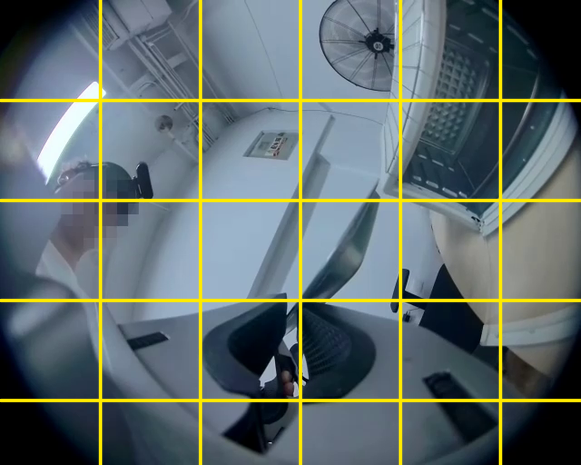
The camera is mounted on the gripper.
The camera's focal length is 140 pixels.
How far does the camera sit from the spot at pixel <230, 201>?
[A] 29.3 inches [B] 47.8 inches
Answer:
B
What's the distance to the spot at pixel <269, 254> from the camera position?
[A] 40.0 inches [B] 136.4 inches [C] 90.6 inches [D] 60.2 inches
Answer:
A
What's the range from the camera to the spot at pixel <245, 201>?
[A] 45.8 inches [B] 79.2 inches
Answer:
A
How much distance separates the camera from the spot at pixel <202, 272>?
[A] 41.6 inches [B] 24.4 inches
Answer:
A
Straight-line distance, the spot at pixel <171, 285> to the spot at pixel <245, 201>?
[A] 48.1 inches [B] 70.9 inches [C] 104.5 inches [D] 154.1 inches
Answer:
A
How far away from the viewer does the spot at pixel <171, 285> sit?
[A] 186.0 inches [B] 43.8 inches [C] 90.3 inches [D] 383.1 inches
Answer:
B
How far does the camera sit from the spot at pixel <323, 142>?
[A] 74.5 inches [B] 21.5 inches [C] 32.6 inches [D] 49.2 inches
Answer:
D
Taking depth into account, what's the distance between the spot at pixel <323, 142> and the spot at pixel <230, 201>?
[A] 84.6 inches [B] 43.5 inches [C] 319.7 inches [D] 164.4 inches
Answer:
B
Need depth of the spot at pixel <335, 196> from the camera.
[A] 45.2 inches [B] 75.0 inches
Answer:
A
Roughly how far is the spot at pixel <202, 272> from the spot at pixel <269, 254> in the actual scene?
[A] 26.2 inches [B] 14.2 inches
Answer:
A
